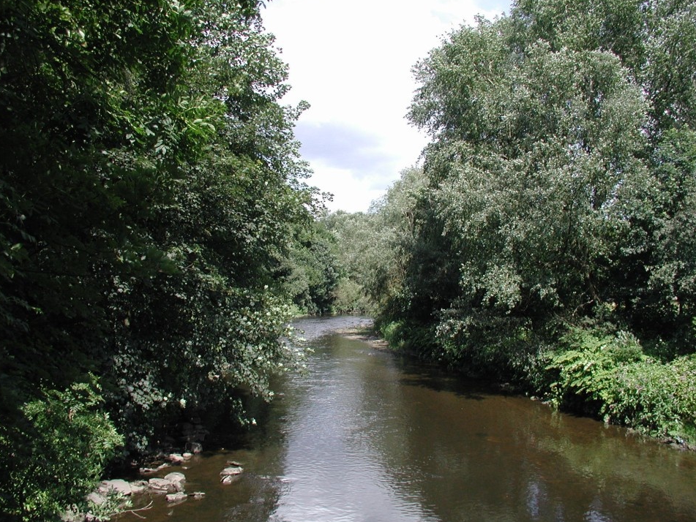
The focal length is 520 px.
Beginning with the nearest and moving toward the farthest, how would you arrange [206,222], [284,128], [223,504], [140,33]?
[140,33] < [223,504] < [206,222] < [284,128]

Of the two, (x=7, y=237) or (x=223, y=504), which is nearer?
(x=7, y=237)

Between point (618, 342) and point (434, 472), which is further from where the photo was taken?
point (618, 342)

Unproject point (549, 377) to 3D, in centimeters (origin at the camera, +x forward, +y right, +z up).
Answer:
(1704, 665, -385)

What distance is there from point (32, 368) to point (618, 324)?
16663 mm

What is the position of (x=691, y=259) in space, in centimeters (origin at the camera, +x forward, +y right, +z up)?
(1331, 881, 4)

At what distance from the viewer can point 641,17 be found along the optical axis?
17.9m

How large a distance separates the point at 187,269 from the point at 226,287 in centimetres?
111

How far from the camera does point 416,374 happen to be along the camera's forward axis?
22.9 m

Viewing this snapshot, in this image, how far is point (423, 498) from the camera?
9.96 m

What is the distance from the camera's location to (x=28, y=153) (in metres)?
3.90

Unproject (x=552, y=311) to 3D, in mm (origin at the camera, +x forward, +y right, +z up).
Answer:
(18176, 7182, -1761)

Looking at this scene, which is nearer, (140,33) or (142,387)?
(140,33)

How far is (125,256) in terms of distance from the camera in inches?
160

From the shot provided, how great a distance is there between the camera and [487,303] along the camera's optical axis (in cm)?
1753

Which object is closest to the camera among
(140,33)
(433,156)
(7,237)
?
(7,237)

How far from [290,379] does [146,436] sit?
1034 centimetres

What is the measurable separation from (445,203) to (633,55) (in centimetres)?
829

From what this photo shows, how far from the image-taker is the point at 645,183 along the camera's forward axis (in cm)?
1440

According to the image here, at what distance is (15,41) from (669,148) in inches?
634

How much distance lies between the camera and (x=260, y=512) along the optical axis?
29.9 feet

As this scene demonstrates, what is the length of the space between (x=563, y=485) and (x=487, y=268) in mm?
7982

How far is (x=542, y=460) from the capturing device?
11.9 metres
